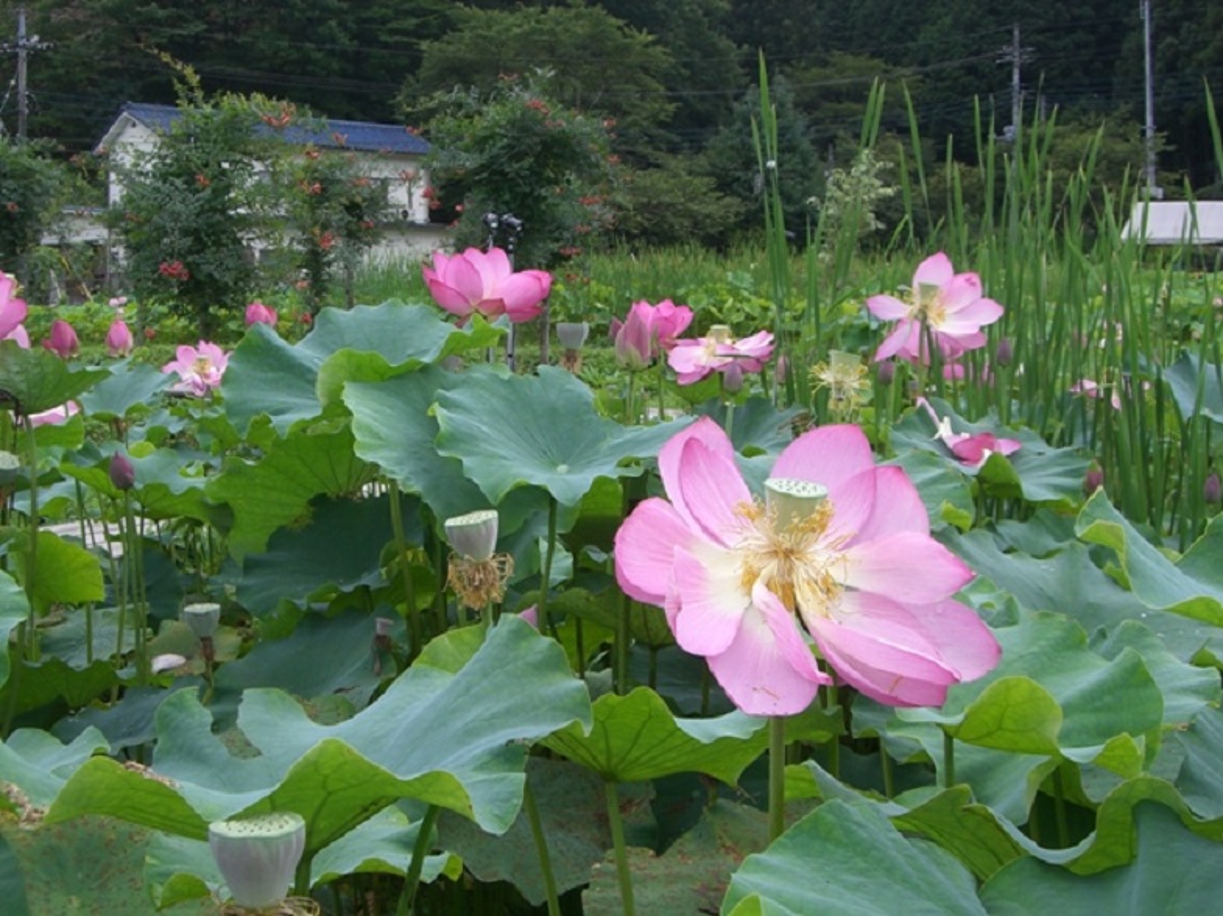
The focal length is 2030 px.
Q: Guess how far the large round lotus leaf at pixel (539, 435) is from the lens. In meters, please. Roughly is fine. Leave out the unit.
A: 2.8
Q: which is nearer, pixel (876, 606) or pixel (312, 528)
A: pixel (876, 606)
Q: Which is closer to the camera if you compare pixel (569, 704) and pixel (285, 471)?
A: pixel (569, 704)
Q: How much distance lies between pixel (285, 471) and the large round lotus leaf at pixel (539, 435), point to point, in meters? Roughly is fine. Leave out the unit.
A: 0.4
